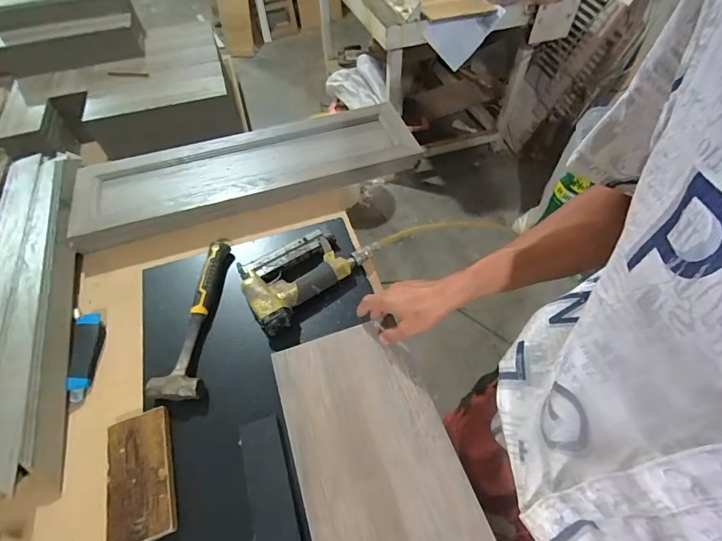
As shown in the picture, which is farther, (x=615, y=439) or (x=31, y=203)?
(x=31, y=203)

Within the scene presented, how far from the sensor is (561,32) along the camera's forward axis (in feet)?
5.314

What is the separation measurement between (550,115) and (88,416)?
7.333 ft

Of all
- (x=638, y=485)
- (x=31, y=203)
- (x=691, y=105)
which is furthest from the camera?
(x=31, y=203)

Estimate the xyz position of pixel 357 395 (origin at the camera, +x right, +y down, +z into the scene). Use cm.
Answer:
(-0.5, 17.1, 51.4)

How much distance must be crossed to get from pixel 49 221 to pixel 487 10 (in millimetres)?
1617

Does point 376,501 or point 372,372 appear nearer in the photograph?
point 376,501

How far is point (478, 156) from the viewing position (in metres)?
2.096

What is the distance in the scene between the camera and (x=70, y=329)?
60.2 cm

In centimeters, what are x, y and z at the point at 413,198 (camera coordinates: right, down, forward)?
(28.2, -38.2, 200.6)

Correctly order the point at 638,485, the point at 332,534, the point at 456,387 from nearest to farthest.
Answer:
the point at 638,485 → the point at 332,534 → the point at 456,387

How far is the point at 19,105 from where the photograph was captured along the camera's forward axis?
67.52 inches

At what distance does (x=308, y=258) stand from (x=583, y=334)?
473 mm

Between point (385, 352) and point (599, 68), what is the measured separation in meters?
1.929

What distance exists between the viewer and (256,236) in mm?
709

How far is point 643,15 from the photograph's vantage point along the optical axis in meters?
1.601

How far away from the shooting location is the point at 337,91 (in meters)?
2.126

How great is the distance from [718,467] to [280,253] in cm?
57.9

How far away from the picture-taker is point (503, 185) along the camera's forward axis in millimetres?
2167

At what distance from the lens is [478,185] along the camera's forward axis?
2.124 m

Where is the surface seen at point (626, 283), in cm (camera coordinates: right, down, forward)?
(16.8, 0.8, 23.8)

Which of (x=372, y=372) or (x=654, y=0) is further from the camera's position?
(x=654, y=0)

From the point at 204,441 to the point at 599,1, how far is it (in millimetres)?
2224
